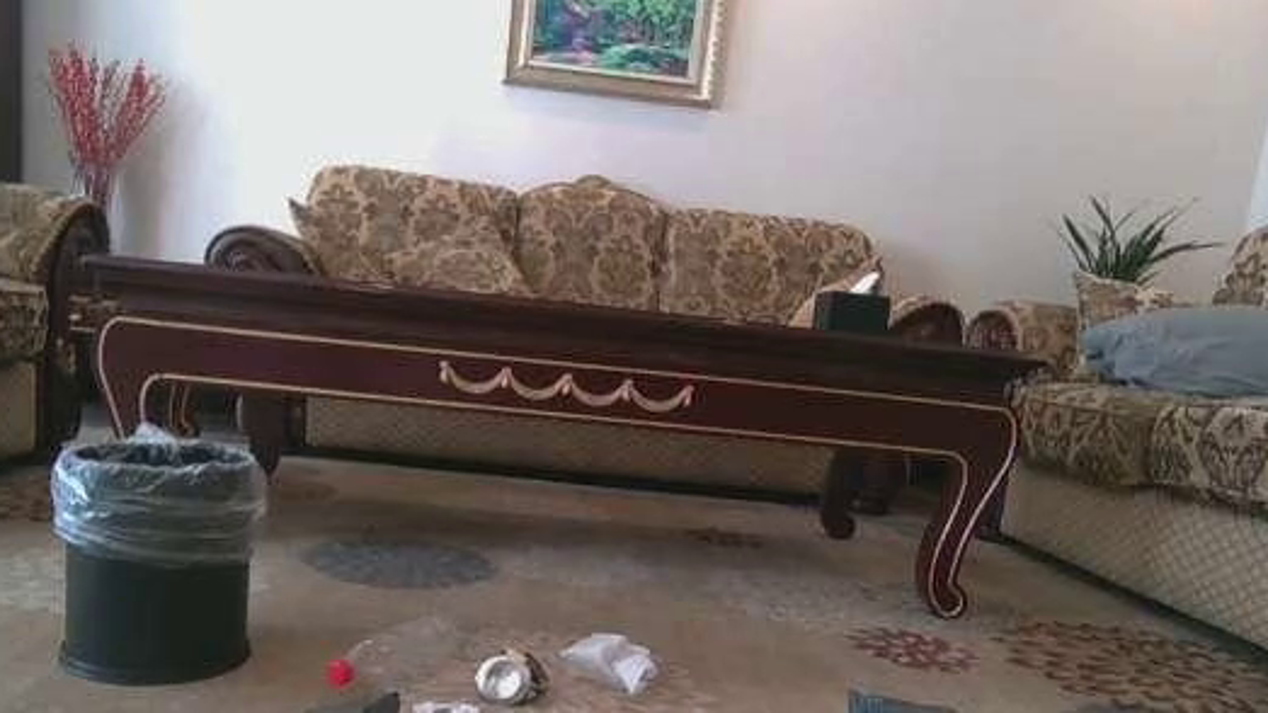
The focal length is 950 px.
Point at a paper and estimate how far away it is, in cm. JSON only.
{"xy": [609, 663], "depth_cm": 128.5}
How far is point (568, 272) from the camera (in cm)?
340.2
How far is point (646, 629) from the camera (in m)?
1.54
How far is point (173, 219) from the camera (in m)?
3.66
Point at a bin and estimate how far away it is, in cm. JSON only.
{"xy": [158, 561], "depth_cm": 110.3}
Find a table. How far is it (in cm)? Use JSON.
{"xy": [546, 340], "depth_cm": 169.1}
